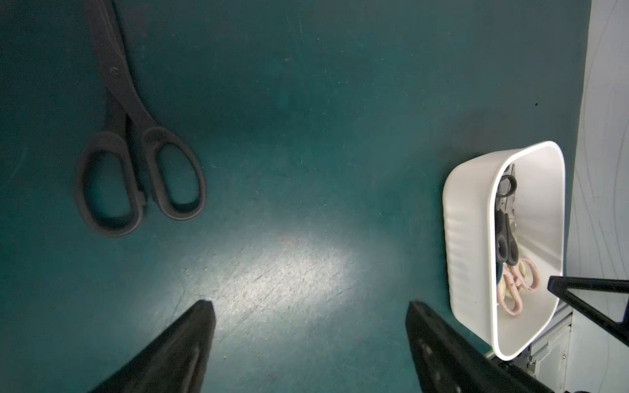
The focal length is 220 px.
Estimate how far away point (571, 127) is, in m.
0.425
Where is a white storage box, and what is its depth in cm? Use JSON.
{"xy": [470, 187], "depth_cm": 24.8}
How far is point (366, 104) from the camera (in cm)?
22.8
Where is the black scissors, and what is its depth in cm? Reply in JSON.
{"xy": [125, 104], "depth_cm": 14.4}
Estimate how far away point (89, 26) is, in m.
0.137
